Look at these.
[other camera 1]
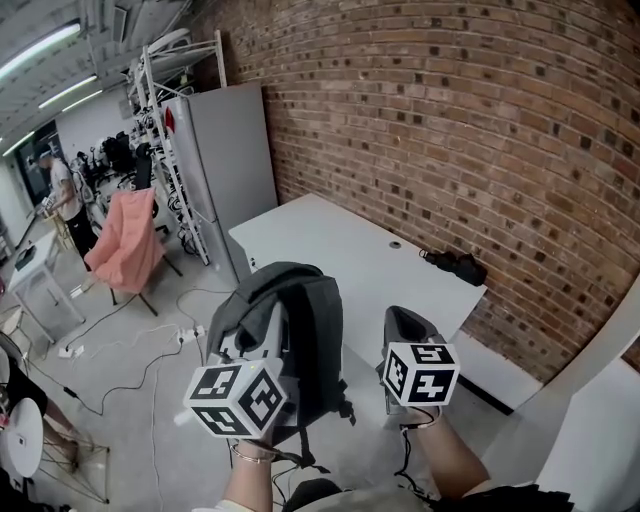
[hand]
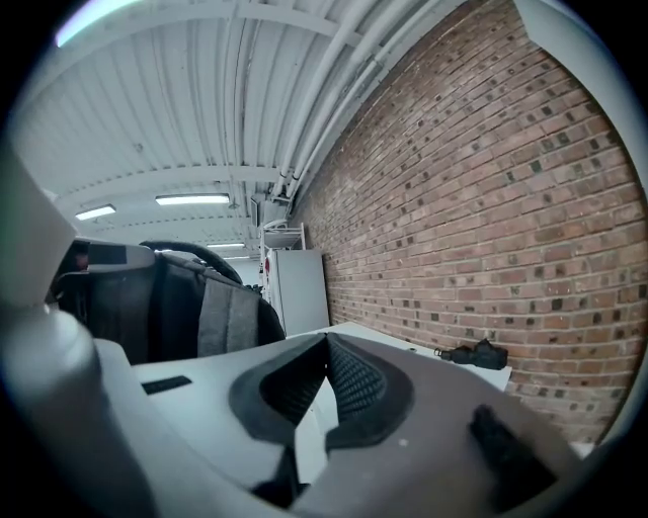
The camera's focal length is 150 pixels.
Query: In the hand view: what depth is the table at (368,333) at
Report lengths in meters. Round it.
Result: 1.0 m from the camera.
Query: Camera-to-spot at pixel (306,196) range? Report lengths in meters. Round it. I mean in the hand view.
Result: Around 2.3 m.
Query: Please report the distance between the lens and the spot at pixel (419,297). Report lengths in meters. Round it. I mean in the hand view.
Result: 0.7 m or so.
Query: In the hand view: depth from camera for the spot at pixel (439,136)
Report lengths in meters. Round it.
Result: Maybe 0.5 m.
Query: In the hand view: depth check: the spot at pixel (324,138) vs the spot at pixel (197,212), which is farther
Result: The spot at pixel (197,212), it's more distant.
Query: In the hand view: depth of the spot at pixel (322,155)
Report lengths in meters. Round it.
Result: Approximately 1.6 m.
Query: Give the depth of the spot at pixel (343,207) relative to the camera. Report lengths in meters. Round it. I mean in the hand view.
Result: The depth is 1.3 m.
